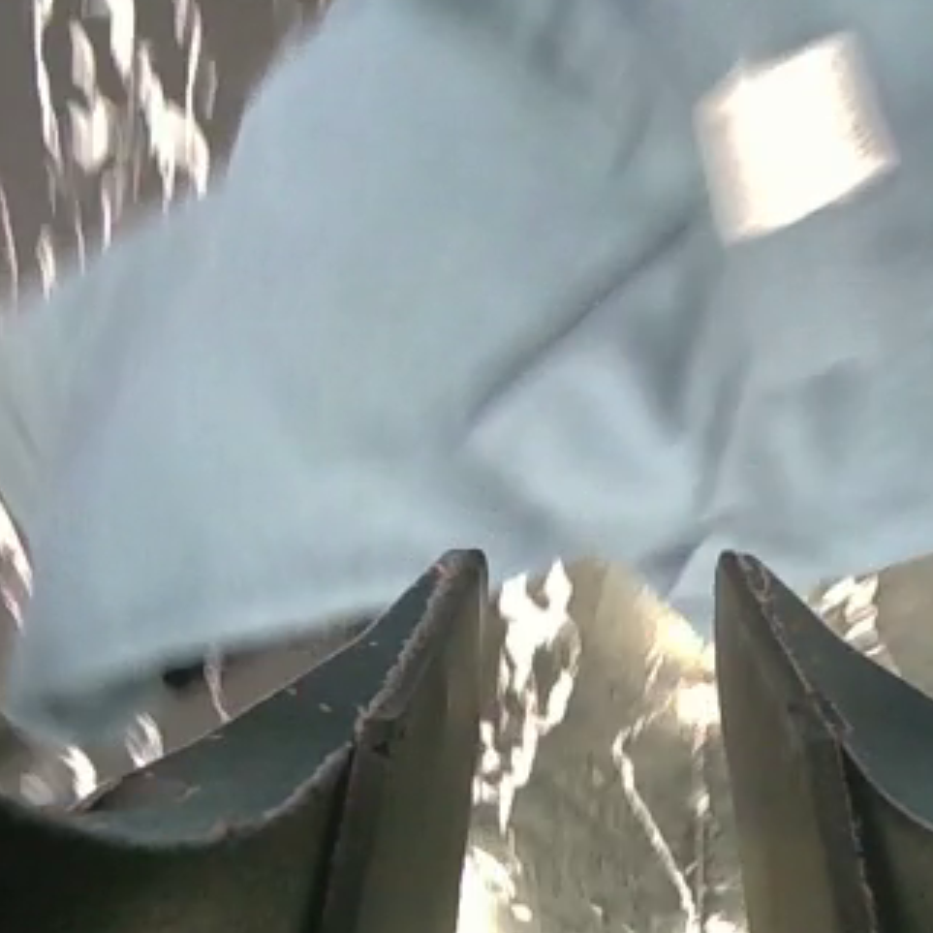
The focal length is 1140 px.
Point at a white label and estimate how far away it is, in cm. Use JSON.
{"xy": [797, 132], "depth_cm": 25.5}
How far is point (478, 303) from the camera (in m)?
0.293
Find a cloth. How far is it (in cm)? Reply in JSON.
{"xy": [629, 280], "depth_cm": 27.9}
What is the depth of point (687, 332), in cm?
27.4
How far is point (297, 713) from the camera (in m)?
0.093
